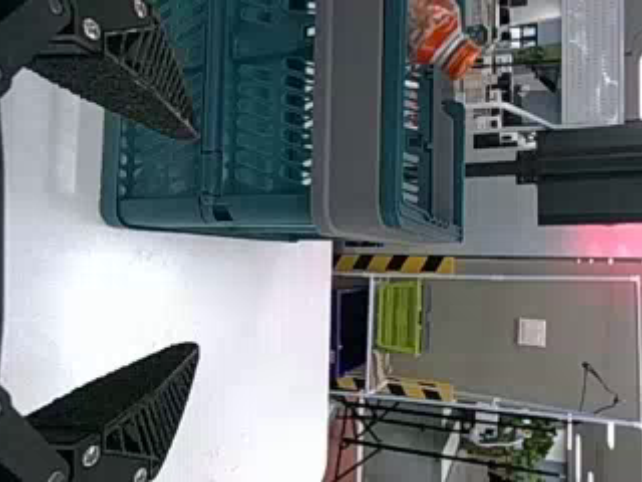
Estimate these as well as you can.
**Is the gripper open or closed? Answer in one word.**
Open

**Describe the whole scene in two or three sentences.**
The view is turned sideways and shows two black gripper fingers over a white surface, beside a teal plastic basket with a grey band. An orange and white item is visible at the basket. Behind it are a grey wall or panel, a lime green crate, black and yellow striped markings and some green leaves.

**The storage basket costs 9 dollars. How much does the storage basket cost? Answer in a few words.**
9 dollars

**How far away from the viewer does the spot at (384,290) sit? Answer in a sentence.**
The camera is 78.4 in from the spot at (384,290).

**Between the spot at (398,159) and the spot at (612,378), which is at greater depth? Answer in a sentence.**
The spot at (612,378), it's more distant.

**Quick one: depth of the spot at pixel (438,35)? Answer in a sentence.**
I'd say 15.5 in.

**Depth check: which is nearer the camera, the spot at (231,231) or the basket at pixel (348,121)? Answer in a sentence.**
The basket at pixel (348,121) is nearer the lens.

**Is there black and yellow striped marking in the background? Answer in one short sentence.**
Yes, there are black and yellow stripes in the background.

